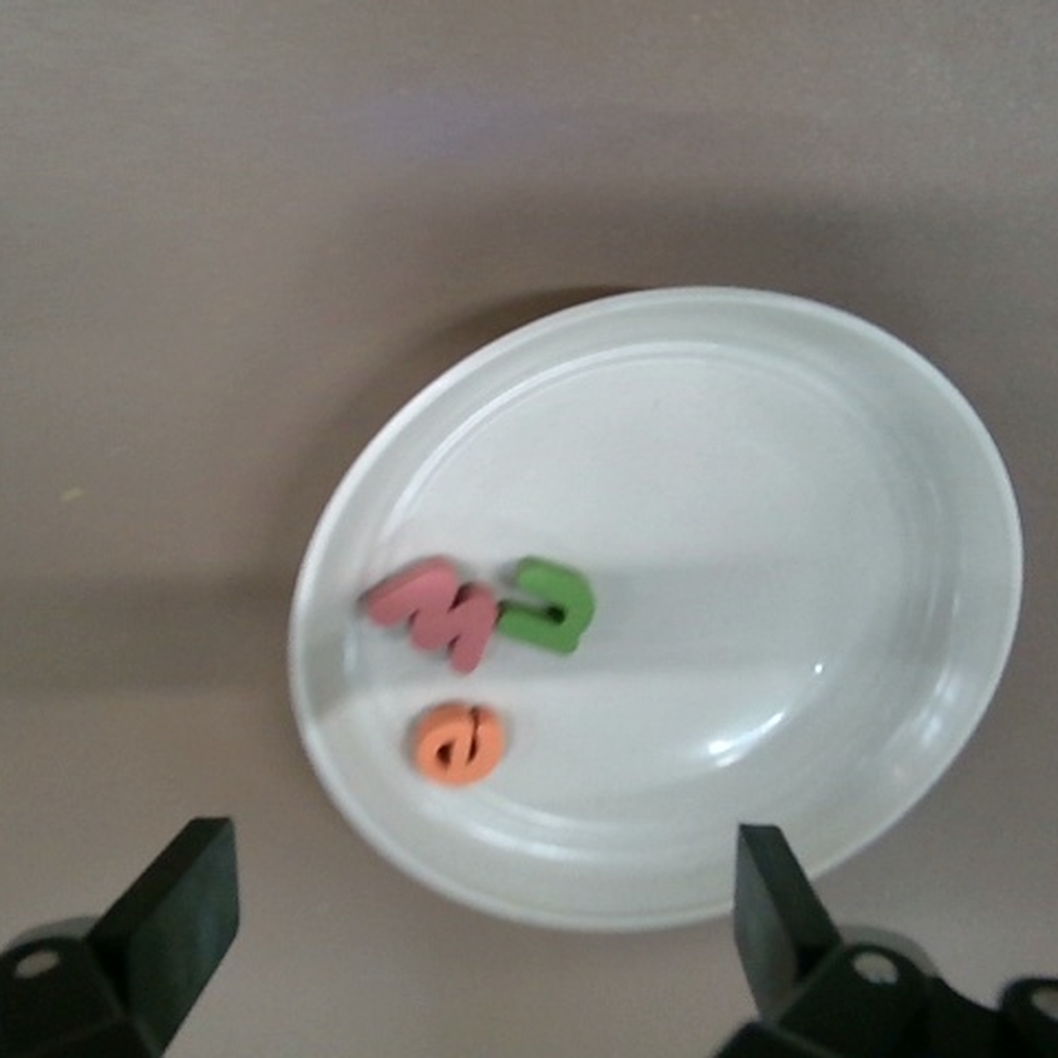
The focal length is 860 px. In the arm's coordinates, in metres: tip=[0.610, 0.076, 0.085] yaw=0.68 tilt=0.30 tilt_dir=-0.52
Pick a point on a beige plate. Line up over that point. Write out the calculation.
Beige plate: at (768, 554)
Spot straight below the gripper: (475, 639)
Offset right in the image ≈ 0.084 m
Offset up in the image ≈ 0.018 m
Image right, in the arm's axes = (cos(yaw), sin(yaw)) = (cos(0.68), sin(0.68)) = (0.778, 0.629)
Image up, in the arm's axes = (-sin(yaw), cos(yaw)) = (-0.629, 0.778)
Move = offset right · image right + offset up · image up = 0.084 · (0.778, 0.629) + 0.018 · (-0.629, 0.778) = (0.054, 0.067) m
Goal = tip + move = (0.610, 0.076) + (0.054, 0.067) = (0.664, 0.143) m
Length of the move = √(0.054² + 0.067²) = 0.086 m
Already lined up (within 0.02 m)? 0.086 ≥ 0.02, so no
